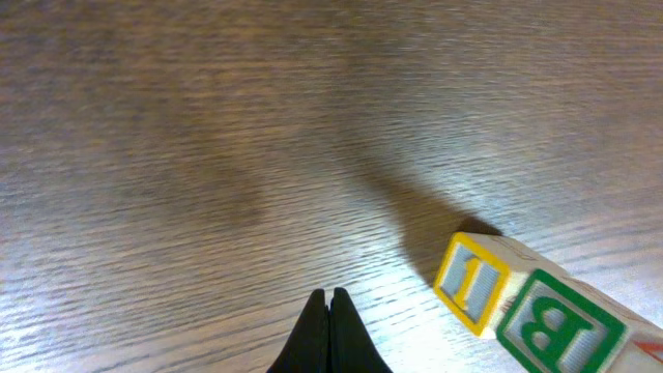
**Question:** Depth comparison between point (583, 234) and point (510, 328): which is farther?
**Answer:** Point (583, 234).

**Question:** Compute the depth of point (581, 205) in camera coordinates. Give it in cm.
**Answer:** Approx. 16.1 centimeters.

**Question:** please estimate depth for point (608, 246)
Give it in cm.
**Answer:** Approx. 18.0 centimeters.

